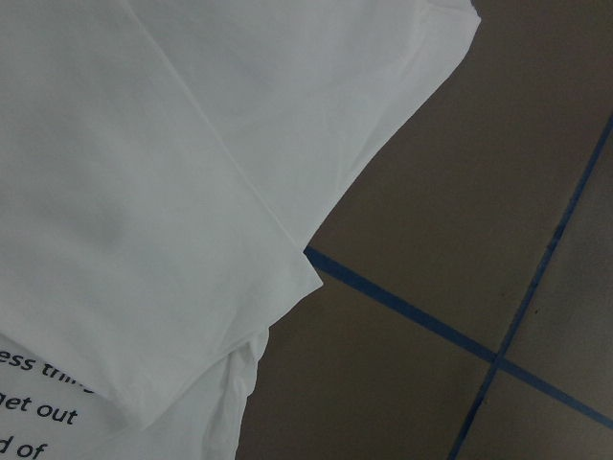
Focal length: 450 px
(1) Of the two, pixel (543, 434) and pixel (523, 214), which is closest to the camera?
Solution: Pixel (523, 214) is closest.
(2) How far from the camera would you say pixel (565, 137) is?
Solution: 0.391 m.
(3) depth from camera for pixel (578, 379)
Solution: It's 0.471 m away.
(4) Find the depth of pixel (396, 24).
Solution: It's roughly 0.279 m from the lens.
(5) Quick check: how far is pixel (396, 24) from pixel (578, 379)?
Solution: Roughly 0.416 m in a straight line.
